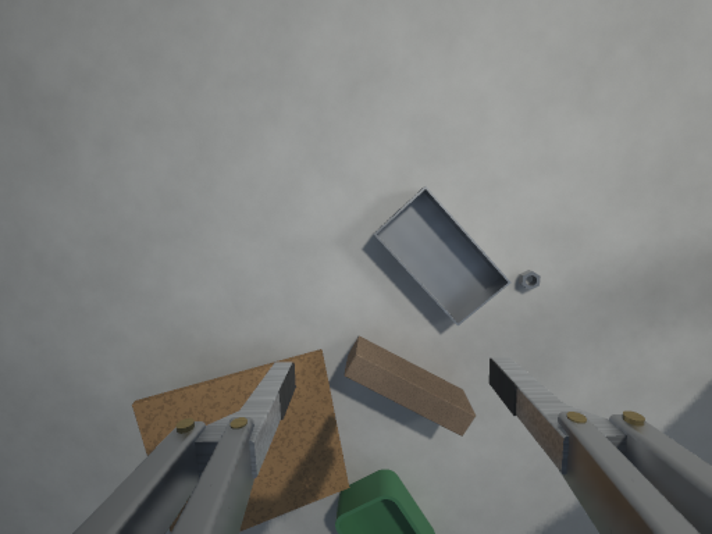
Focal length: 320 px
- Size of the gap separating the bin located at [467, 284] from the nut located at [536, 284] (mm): 17
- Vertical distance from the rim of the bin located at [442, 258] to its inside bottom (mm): 22
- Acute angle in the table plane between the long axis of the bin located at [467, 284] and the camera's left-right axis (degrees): 47
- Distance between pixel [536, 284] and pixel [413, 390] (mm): 153
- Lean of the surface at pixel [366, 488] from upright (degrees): 0
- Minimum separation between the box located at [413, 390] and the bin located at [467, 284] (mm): 61
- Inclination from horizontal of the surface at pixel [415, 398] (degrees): 0
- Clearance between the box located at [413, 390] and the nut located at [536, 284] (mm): 122
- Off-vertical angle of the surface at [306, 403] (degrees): 70
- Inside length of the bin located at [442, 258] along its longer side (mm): 113
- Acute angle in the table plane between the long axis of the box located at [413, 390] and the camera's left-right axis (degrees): 27
